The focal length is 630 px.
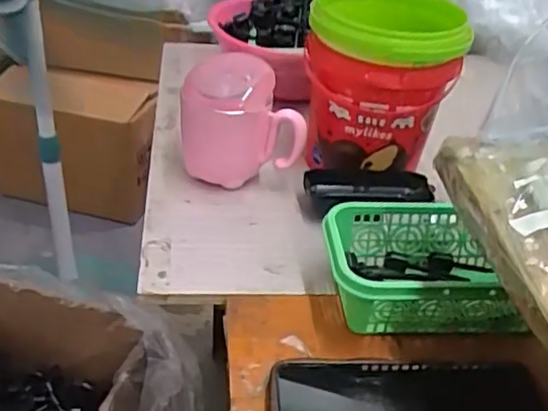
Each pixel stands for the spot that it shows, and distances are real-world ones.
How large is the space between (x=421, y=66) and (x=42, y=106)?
2.834 feet

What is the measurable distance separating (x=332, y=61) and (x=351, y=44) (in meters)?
0.029

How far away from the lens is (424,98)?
529mm

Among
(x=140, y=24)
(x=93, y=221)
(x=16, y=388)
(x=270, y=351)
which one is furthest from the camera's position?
(x=93, y=221)

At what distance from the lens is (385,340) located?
433mm

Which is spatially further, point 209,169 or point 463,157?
point 209,169

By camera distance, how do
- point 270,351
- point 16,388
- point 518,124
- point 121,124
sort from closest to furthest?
1. point 270,351
2. point 518,124
3. point 16,388
4. point 121,124

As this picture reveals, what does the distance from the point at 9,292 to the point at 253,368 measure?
1.803ft

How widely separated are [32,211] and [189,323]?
587 mm

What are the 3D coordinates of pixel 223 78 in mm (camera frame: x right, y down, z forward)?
(-43, -107, 535)

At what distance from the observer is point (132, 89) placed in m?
1.571

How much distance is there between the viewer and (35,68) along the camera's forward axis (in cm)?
113.1

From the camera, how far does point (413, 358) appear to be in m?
0.420

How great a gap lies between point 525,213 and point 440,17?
355 mm

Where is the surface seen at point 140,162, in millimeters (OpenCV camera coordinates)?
(-335, -109, 1590)

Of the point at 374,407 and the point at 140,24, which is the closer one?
the point at 374,407

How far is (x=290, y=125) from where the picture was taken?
53.9 centimetres

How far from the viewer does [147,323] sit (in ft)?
2.535

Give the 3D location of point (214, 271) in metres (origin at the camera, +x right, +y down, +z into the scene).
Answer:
(-0.046, 0.050, 0.485)

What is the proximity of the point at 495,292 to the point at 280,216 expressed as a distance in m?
0.201

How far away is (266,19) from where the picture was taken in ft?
2.370

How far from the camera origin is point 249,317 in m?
0.439

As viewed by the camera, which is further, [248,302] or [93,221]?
[93,221]
